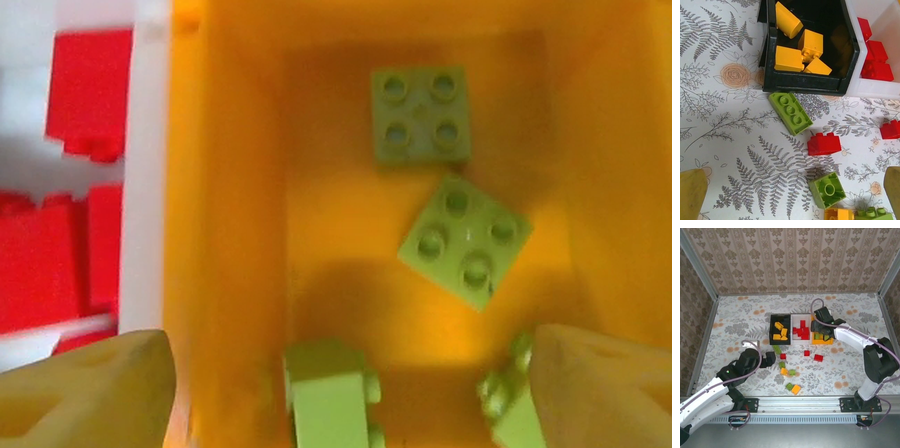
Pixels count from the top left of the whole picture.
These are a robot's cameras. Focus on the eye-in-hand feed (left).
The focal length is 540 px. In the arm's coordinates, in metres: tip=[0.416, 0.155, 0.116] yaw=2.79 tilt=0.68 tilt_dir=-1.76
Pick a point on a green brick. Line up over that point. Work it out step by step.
Green brick: at (333, 414)
Spot straight below the gripper: (387, 314)
Error right in the image: about -0.013 m
Error up in the image: about -0.023 m
Image right, in the arm's axes = (cos(yaw), sin(yaw)) = (cos(2.79), sin(2.79)) = (-0.939, 0.344)
Image up, in the arm's axes = (-sin(yaw), cos(yaw)) = (-0.344, -0.939)
Move = error right * image right + error up * image up = -0.013 * (-0.939, 0.344) + (-0.023) * (-0.344, -0.939) = (0.020, 0.017) m
New position = tip + move = (0.416, 0.155) + (0.020, 0.017) = (0.436, 0.172) m
Distance to move = sqrt(0.020^2 + 0.017^2) = 0.026 m
Lined up to begin with (within 0.02 m)? 0.026 >= 0.02, so no
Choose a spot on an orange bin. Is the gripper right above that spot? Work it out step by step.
Orange bin: at (245, 161)
Spot straight below the gripper: (387, 314)
Error right in the image: about -0.035 m
Error up in the image: about 0.044 m
Image right, in the arm's axes = (cos(yaw), sin(yaw)) = (cos(2.79), sin(2.79)) = (-0.939, 0.344)
Image up, in the arm's axes = (-sin(yaw), cos(yaw)) = (-0.344, -0.939)
Move = error right * image right + error up * image up = -0.035 * (-0.939, 0.344) + 0.044 * (-0.344, -0.939) = (0.018, -0.053) m
New position = tip + move = (0.416, 0.155) + (0.018, -0.053) = (0.434, 0.102) m
Distance to move = sqrt(0.018^2 + (-0.053)^2) = 0.056 m
Lined up (within 0.02 m)? 0.056 >= 0.02, so no
